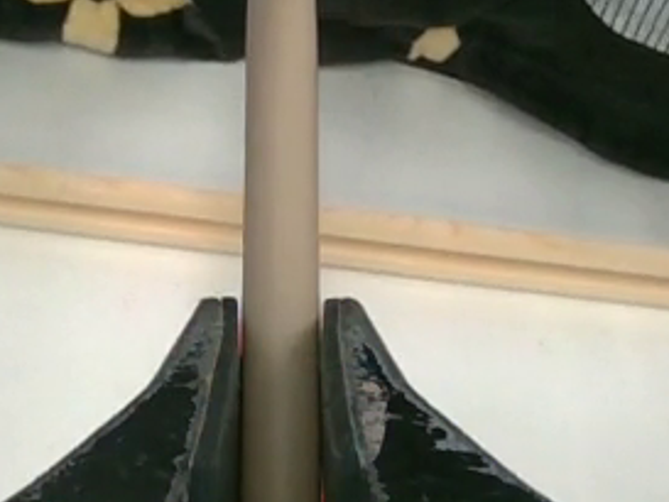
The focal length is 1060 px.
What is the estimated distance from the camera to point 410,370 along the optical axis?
0.597 metres

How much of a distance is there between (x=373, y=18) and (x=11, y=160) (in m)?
0.240

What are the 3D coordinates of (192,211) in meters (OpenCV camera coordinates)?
(-0.079, -0.022, 0.586)

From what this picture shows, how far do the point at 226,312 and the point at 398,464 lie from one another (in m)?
0.050

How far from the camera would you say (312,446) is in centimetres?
12.7

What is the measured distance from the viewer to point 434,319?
2.030 ft

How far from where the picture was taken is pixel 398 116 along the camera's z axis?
0.699m

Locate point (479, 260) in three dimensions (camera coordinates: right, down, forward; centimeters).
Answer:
(8.4, 0.5, 62.2)

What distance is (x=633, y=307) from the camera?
65.2cm

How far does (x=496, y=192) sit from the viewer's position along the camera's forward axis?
2.233ft

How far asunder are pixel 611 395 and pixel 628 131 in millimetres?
182

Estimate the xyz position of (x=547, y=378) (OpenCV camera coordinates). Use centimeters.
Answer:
(12.1, 7.1, 61.3)

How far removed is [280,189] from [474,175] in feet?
1.833

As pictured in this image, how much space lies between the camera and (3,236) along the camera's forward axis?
0.590 m

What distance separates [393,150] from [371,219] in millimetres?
90

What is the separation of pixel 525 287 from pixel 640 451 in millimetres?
113

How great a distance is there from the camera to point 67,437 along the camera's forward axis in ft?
1.764

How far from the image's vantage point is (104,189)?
577mm
